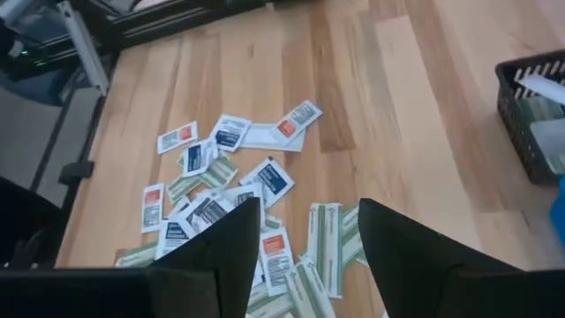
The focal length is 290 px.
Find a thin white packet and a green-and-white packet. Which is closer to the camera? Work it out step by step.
Thin white packet: pixel (232, 126), depth ≈ 38.0 cm
Green-and-white packet: pixel (306, 290), depth ≈ 26.6 cm
Compare the depths: 26.6 < 38.0
Closer to the camera: green-and-white packet
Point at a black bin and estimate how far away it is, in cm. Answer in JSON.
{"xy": [546, 64], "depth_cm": 24.6}
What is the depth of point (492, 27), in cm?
32.9
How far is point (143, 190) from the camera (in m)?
0.382
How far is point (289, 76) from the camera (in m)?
0.391
